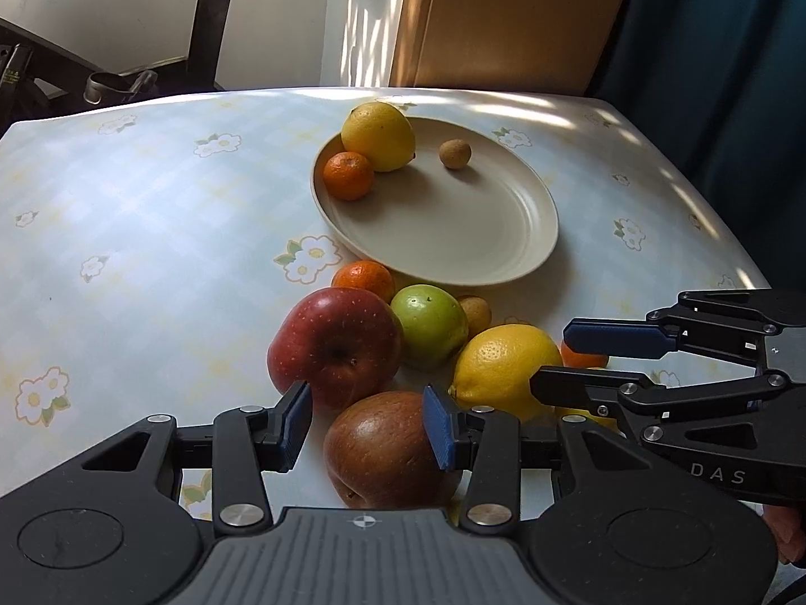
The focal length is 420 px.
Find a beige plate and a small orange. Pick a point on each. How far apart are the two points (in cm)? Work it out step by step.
Beige plate: at (480, 223), depth ≈ 32.5 cm
Small orange: at (349, 170), depth ≈ 30.0 cm
Difference in the image plane ≈ 10.9 cm
Depth difference = 32.5 − 30.0 = 2.5 cm
Straight-line distance = √(difference in the image plane² + depth difference²) = √(10.9² + 2.5²) = 11.2 cm
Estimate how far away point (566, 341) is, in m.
0.205
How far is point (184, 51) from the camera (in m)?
0.875
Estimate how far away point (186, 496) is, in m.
0.186
